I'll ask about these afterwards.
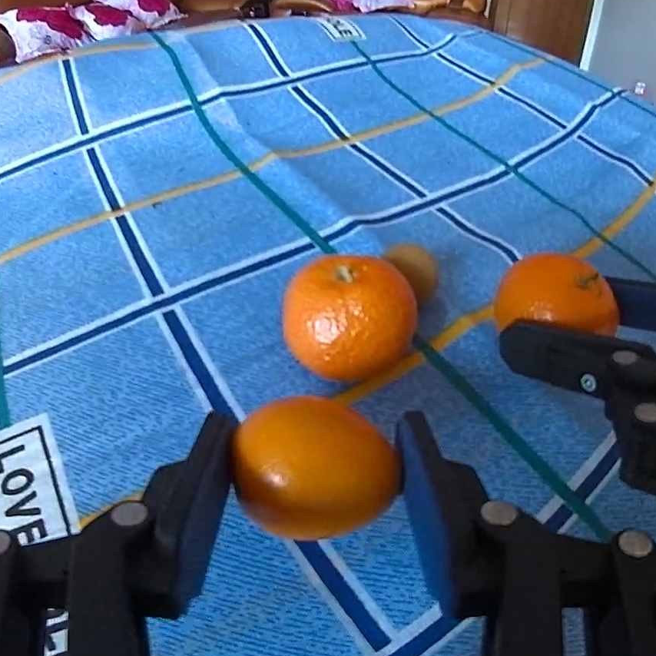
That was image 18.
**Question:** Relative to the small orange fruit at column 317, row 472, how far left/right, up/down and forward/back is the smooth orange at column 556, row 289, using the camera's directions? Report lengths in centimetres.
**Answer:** right by 7.9, then up by 4.1, then forward by 4.6

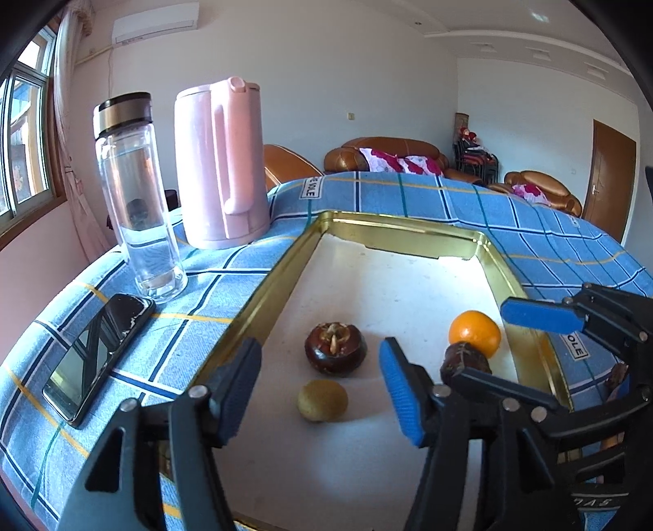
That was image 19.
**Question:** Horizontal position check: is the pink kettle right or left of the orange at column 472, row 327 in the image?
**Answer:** left

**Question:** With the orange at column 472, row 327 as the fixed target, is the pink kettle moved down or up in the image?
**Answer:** down

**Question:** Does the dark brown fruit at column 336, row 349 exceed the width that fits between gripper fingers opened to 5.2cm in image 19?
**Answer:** No

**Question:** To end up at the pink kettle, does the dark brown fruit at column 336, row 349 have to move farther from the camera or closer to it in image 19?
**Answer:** farther

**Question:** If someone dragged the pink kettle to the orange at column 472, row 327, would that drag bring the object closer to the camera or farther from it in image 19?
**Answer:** closer

